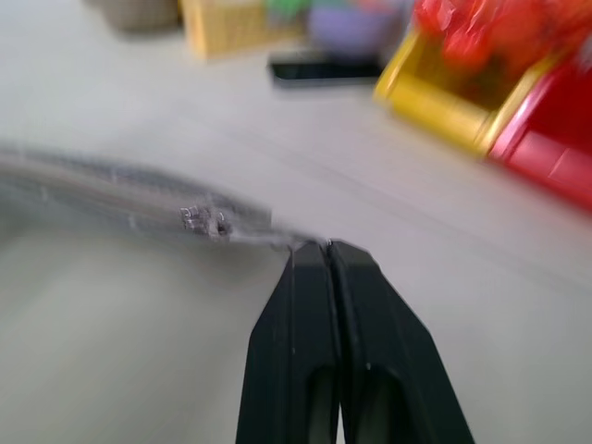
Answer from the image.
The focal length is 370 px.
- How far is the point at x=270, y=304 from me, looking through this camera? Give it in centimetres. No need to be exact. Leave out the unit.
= 7
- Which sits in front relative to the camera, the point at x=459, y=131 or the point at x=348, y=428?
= point at x=348, y=428
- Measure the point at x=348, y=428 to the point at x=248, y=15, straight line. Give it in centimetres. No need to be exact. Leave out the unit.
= 49
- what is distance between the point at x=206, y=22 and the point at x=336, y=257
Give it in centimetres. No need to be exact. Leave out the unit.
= 44
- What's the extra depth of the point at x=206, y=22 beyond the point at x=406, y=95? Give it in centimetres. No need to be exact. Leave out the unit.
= 9
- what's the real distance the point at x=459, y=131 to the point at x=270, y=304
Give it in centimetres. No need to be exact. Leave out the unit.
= 31
